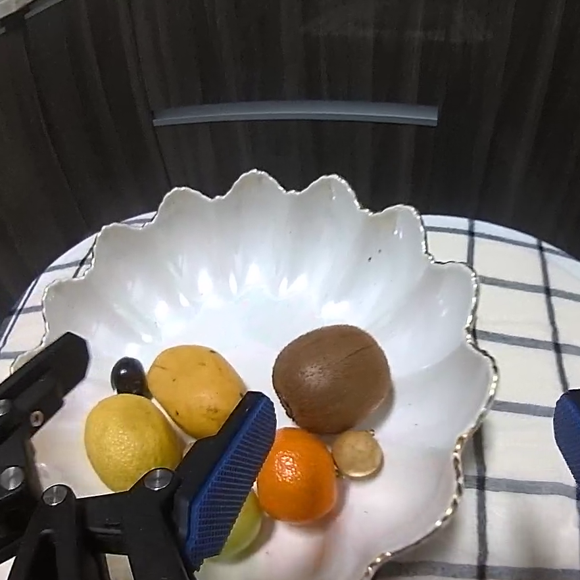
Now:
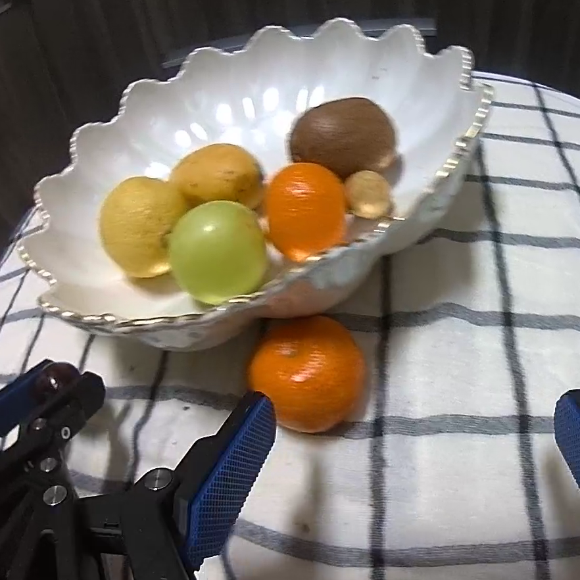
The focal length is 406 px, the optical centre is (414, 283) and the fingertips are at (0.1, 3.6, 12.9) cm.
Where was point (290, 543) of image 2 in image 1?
out of view
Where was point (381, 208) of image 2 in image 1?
[372, 468]
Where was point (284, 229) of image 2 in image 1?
[277, 507]
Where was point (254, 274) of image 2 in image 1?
[247, 541]
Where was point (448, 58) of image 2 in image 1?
[455, 274]
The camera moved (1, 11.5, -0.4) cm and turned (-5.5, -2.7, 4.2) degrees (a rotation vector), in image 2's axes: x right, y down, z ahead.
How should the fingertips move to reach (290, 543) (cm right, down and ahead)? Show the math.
Match in image 1: out of view, so can't triangulate
Depth by eye ~ 12.6 cm
Right of the camera ~ -4.7 cm
Down from the camera ~ 9.9 cm
From the fingertips = (right, down, depth) - fingertips = (-4.7, 9.9, 12.6) - (0.1, 3.6, 12.9) = (-4.8, 6.3, -0.3) cm
Between the fingers? no
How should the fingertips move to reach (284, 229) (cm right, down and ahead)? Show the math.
Match in image 1: (277, 507)
Lens distortion: too large to triangulate
Depth by eye ~ 17.4 cm
Right of the camera ~ -5.8 cm
Down from the camera ~ -2.4 cm
From the fingertips = (right, down, depth) - fingertips = (-5.8, -2.4, 17.4) - (0.1, 3.6, 12.9) = (-5.9, -6.0, 4.5) cm
Between the fingers? no
